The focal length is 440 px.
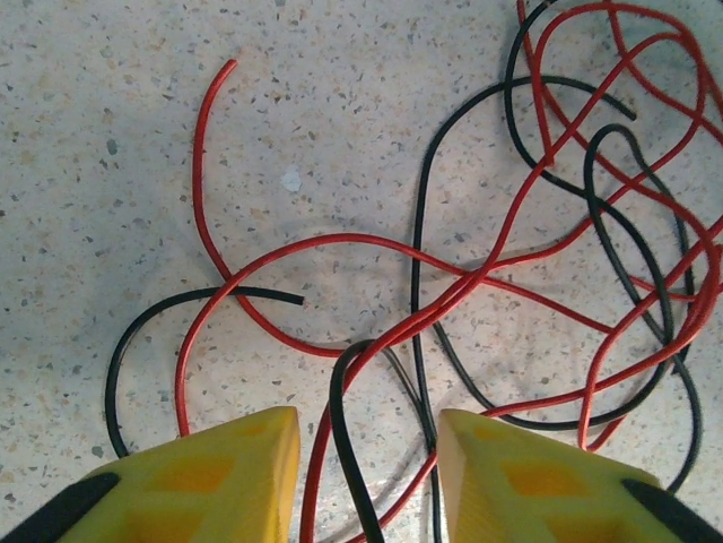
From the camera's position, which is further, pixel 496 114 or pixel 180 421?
pixel 496 114

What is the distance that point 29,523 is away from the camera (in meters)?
0.054

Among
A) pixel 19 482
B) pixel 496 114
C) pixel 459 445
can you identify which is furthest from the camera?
pixel 496 114

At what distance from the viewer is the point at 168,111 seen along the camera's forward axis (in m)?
0.159

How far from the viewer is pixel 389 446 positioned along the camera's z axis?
6.83 inches

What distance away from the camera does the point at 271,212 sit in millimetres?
166

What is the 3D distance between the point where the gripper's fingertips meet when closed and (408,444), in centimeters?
9.1

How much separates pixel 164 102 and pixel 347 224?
0.263 ft

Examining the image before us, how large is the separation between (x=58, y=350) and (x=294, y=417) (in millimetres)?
102

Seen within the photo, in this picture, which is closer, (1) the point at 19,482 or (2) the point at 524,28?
(1) the point at 19,482

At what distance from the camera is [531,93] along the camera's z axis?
0.647 feet

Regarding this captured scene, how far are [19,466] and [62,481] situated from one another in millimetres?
14

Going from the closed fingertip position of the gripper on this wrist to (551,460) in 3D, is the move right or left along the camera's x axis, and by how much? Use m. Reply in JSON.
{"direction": "right", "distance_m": 0.029}

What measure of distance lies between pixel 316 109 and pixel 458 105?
0.061m

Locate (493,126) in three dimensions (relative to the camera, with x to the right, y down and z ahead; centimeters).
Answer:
(5.7, -6.3, 19.1)

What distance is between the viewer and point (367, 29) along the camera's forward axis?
17.9 cm

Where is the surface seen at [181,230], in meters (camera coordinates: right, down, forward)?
(-0.065, -0.015, 0.158)

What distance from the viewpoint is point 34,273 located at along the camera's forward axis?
0.478ft

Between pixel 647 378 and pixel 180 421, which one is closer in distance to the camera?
pixel 180 421

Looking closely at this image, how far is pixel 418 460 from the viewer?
17.6cm

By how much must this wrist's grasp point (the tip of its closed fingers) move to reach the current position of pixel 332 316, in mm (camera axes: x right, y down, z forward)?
(-12, -17, 77)

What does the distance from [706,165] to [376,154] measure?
17.5cm

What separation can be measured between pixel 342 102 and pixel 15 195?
0.120 meters

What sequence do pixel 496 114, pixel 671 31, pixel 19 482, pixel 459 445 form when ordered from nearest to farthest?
pixel 459 445 → pixel 19 482 → pixel 496 114 → pixel 671 31

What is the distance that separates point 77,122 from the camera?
15.1cm

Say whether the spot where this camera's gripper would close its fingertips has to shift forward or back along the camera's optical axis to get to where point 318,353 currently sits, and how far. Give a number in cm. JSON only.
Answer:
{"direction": "forward", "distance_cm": 7.1}

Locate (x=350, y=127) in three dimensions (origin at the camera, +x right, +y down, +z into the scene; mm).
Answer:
(-4, -57, 175)
